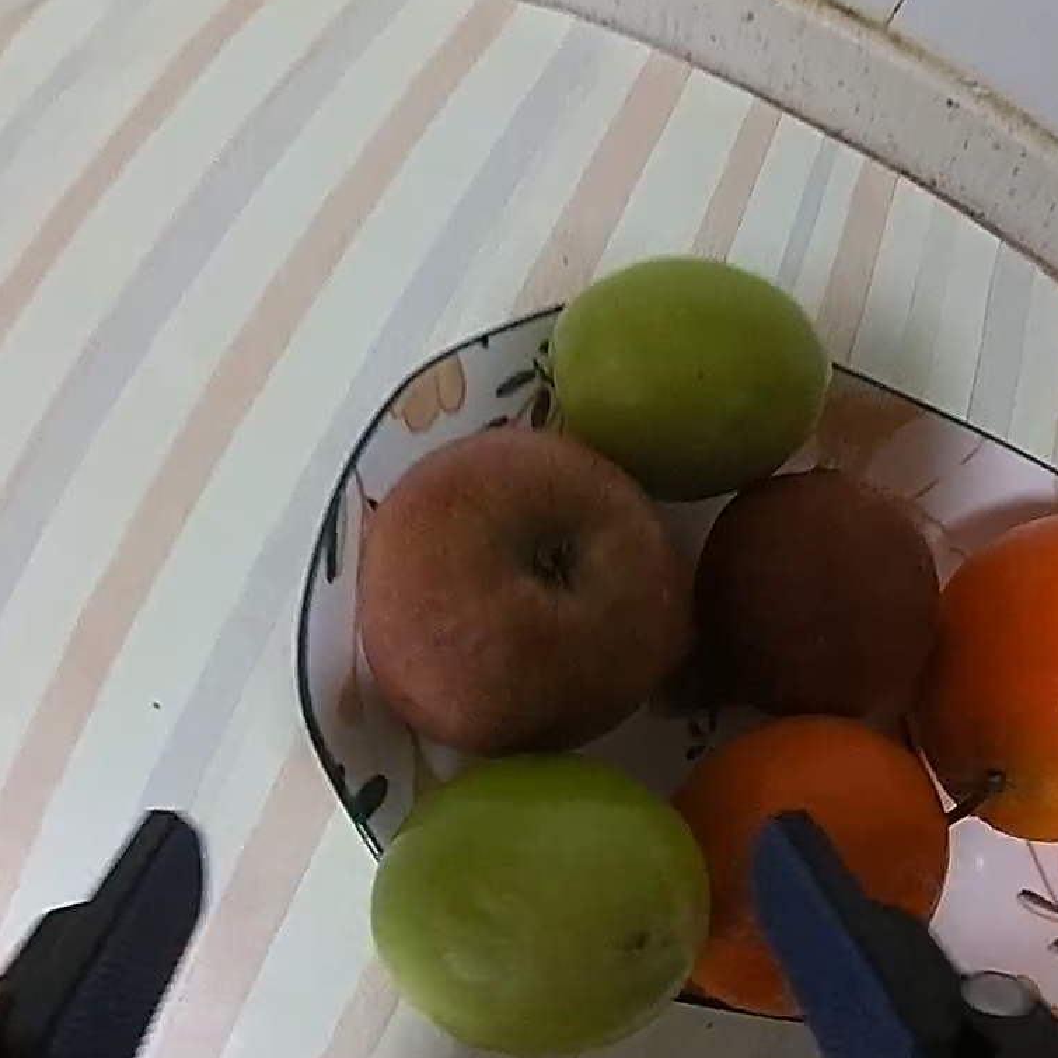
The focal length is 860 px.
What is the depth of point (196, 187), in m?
0.228
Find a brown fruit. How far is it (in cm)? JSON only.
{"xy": [519, 568], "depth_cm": 14.2}
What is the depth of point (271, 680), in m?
0.204
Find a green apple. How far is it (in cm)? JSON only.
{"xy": [541, 897], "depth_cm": 12.1}
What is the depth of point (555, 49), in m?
0.249
